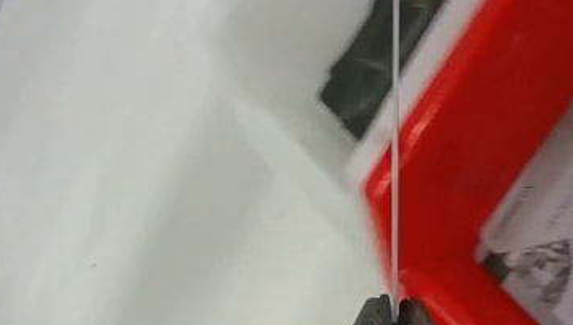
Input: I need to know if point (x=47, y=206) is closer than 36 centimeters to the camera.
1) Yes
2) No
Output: 2
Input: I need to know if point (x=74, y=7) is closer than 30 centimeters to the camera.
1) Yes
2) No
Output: 2
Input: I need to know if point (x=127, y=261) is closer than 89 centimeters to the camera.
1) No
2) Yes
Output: 2
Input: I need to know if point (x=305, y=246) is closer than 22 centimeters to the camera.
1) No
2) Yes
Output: 1
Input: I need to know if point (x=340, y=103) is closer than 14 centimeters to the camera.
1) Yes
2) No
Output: 2
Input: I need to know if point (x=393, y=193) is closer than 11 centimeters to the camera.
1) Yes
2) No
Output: 2
